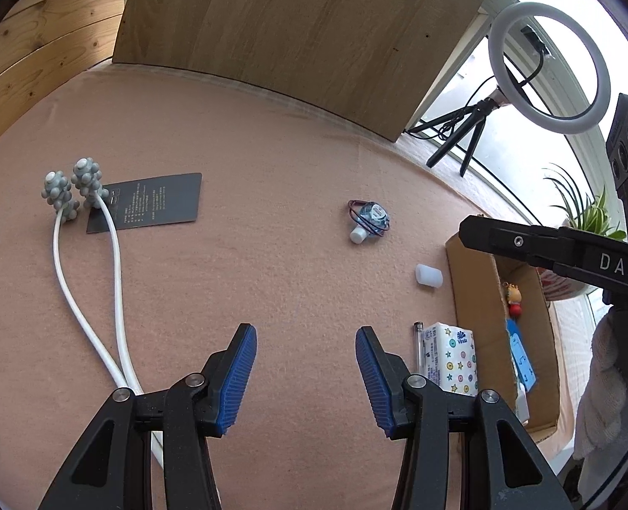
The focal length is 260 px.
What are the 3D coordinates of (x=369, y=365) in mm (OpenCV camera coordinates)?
(22, 42, 92)

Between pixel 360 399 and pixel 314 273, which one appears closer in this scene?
pixel 360 399

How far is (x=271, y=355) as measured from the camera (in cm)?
15.6

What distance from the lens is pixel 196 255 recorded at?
170 millimetres

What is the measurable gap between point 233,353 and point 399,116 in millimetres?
437

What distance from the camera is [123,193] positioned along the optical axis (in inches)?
6.51

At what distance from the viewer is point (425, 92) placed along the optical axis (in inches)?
13.53

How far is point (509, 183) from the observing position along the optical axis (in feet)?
2.006

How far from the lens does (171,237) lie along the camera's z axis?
168 millimetres

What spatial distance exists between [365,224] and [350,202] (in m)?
0.035

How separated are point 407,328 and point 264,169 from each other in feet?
0.660

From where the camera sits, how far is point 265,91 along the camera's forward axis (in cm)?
34.3

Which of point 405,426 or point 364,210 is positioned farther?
point 364,210

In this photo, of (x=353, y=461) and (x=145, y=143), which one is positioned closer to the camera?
(x=353, y=461)

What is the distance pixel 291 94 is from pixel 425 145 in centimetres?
31.8

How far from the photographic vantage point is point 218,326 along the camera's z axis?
0.152m

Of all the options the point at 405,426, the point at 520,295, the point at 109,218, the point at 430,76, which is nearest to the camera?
the point at 405,426

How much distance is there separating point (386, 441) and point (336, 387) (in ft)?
0.204

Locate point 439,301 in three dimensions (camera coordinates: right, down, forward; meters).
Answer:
(0.133, 0.048, 0.249)

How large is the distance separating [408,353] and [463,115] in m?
0.449

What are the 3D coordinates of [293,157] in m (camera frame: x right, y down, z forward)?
(-0.022, -0.108, 0.271)

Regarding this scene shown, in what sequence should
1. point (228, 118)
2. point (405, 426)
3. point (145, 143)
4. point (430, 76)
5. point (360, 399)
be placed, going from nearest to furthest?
1. point (405, 426)
2. point (360, 399)
3. point (145, 143)
4. point (228, 118)
5. point (430, 76)

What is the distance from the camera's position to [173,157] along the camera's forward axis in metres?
0.206
